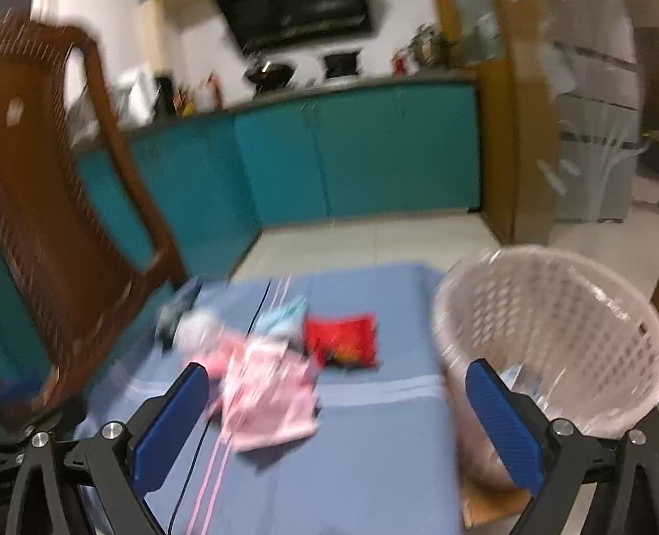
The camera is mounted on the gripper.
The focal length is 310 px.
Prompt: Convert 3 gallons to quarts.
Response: 3 gallons is equal to 12 quarts.

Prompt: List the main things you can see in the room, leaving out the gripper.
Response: chair, cloth-covered table, packets, plastic basket, cabinets, pans

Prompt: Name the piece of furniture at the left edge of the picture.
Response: a carved wooden chair

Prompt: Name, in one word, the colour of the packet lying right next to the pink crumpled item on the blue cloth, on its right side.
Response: Red

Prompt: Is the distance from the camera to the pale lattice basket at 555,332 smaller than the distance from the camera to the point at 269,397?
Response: No

